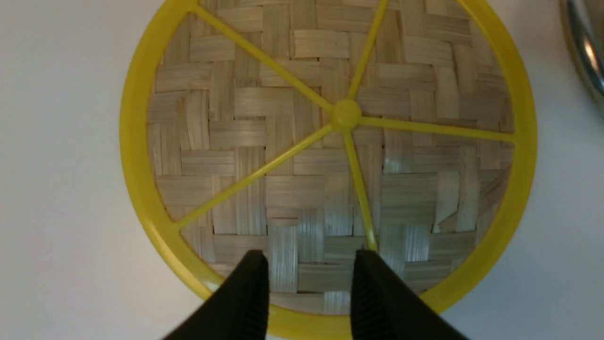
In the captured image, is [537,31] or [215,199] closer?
[215,199]

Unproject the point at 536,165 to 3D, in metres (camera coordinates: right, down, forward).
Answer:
(0.135, -0.006, 0.249)

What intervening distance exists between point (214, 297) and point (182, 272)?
13.1 centimetres

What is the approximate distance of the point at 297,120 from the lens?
0.210m

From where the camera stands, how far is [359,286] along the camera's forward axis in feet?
0.350

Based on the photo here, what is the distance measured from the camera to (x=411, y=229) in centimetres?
21.7

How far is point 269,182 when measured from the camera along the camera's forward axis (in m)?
0.207

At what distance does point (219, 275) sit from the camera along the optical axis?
213 millimetres

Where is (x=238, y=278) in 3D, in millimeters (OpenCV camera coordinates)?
(-15, 23, 96)

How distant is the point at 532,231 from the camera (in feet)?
0.808

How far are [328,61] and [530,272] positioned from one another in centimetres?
16.5

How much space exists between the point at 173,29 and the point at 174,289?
0.137 metres

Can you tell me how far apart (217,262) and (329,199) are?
2.52 inches

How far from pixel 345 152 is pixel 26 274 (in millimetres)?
177

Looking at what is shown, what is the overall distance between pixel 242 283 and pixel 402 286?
0.035 meters

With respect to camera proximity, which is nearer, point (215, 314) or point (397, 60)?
point (215, 314)

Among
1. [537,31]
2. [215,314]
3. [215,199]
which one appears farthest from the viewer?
[537,31]

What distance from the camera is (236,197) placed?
0.210 metres

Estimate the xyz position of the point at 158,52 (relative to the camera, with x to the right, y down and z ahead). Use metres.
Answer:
(-0.076, -0.064, 0.223)

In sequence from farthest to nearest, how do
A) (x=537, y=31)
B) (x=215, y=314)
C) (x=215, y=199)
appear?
(x=537, y=31), (x=215, y=199), (x=215, y=314)

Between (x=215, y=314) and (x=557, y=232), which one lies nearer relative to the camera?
(x=215, y=314)

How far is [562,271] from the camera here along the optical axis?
246mm

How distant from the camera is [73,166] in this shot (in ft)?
0.748
